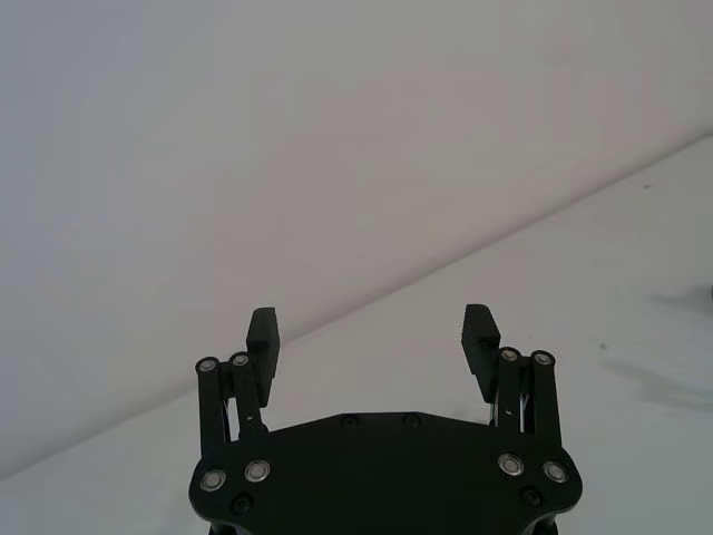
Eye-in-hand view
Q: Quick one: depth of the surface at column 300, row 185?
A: About 15.6 inches.
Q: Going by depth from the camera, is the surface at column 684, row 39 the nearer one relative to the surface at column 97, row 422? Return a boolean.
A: False
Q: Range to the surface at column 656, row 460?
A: About 10.4 inches.
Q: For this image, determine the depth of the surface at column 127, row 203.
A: About 13.0 inches.
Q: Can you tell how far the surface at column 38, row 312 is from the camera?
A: About 13.0 inches.
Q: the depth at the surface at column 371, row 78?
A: About 15.2 inches.
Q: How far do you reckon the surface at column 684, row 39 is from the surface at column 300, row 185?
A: About 20.2 inches.
